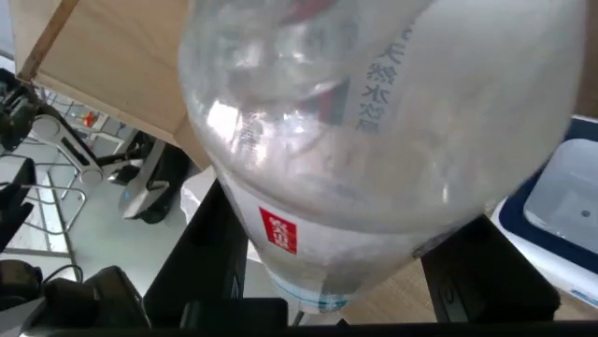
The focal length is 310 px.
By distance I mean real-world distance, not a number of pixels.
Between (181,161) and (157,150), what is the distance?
14.1 centimetres

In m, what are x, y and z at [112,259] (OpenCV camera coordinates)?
(-1.206, 0.595, 1.956)

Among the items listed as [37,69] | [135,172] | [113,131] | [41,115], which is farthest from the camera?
[113,131]

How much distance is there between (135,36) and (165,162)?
1.236 meters

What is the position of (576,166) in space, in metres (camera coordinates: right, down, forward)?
(0.193, -0.001, 0.211)

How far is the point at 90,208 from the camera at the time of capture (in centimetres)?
243.2

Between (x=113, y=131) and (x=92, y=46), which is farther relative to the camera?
(x=113, y=131)

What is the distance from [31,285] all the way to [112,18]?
436mm

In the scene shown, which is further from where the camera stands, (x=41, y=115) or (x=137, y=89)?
(x=41, y=115)

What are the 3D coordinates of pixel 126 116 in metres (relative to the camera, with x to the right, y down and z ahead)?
(-0.340, -0.101, 0.597)

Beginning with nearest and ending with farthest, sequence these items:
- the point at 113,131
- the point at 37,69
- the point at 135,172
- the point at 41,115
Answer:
the point at 37,69 → the point at 41,115 → the point at 135,172 → the point at 113,131

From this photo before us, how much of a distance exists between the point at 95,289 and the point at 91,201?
2371 millimetres

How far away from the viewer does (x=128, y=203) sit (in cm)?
169.0

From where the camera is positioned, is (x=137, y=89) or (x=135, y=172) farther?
(x=135, y=172)

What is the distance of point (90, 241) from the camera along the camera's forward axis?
2228mm

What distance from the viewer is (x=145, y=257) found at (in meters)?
1.765

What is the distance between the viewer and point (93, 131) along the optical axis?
97.18 inches

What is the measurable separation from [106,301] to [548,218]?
0.611 m

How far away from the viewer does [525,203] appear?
0.223 m

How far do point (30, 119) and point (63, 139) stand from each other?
0.152m

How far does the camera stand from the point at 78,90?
538 mm

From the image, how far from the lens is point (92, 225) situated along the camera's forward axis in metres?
2.306

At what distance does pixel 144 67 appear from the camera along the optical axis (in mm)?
578
